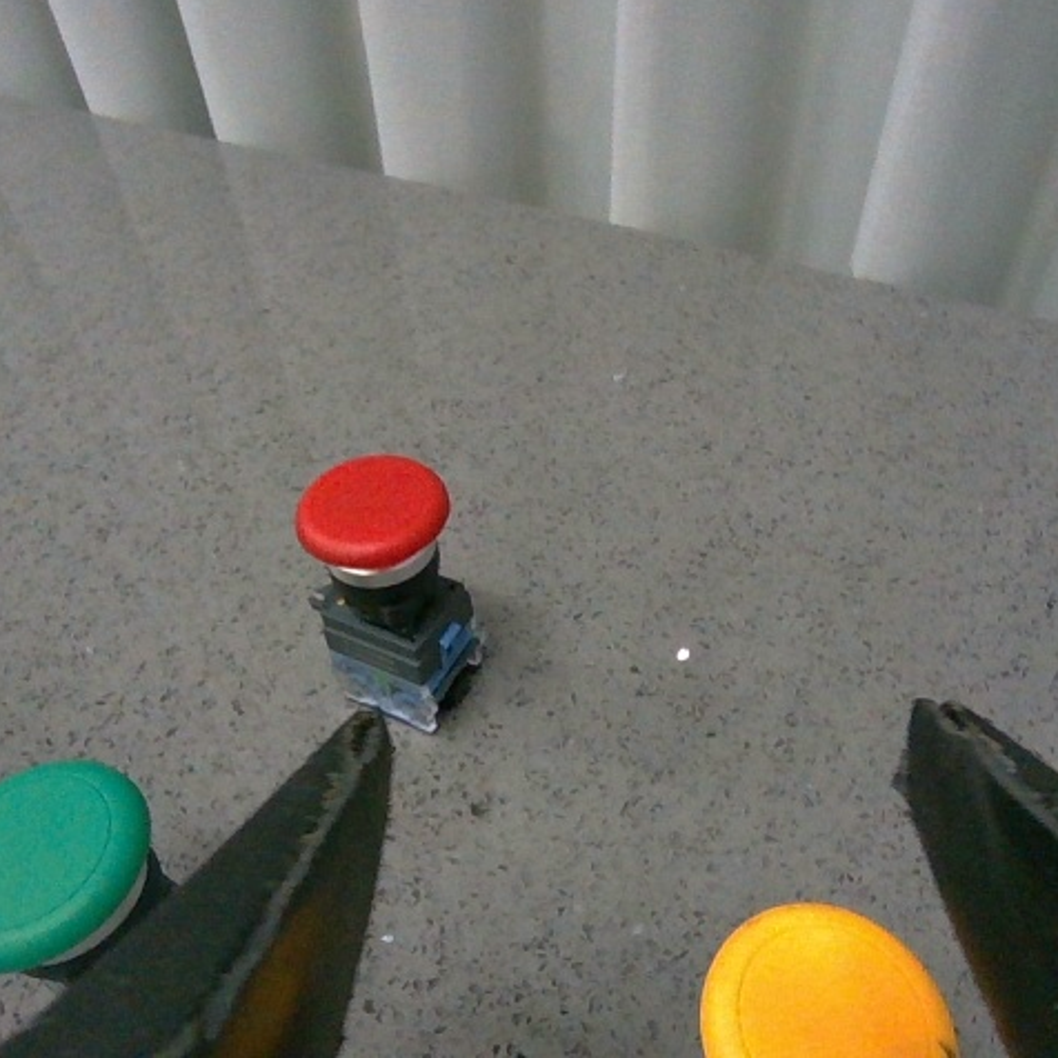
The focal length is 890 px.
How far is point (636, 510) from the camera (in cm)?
33.4
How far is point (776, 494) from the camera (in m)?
0.34
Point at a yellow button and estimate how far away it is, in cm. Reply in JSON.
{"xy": [827, 992], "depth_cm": 14.0}
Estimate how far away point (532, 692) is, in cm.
27.5
